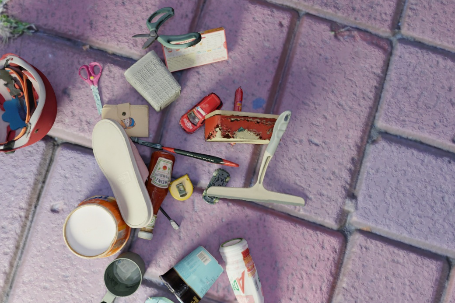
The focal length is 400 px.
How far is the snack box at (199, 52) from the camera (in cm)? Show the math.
Edge pixels: (164, 57), (226, 42)
Actual size across the view ≈ 15.6 cm
Size in the image = √((226 - 164)² + (57 - 42)²) = 64 px
Distance = focal length · actual size / size in the image = 400 · 15.6 / 64 = 97.5 cm
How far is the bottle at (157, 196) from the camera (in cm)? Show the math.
Edge pixels: (164, 151), (147, 240)
Actual size across the view ≈ 21.1 cm
Size in the image = √((164 - 147)² + (240 - 151)²) = 91 px
Distance = focal length · actual size / size in the image = 400 · 21.1 / 91 = 92.7 cm
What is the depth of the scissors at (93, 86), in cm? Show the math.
Edge pixels: (97, 62), (98, 113)
Actual size across the view ≈ 12.7 cm
Size in the image = √((98 - 97)² + (113 - 62)²) = 51 px
Distance = focal length · actual size / size in the image = 400 · 12.7 / 51 = 99.6 cm
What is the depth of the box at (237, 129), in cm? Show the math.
Edge pixels: (204, 125), (273, 129)
Actual size across the view ≈ 16.0 cm
Size in the image = √((273 - 204)² + (129 - 125)²) = 69 px
Distance = focal length · actual size / size in the image = 400 · 16.0 / 69 = 92.8 cm
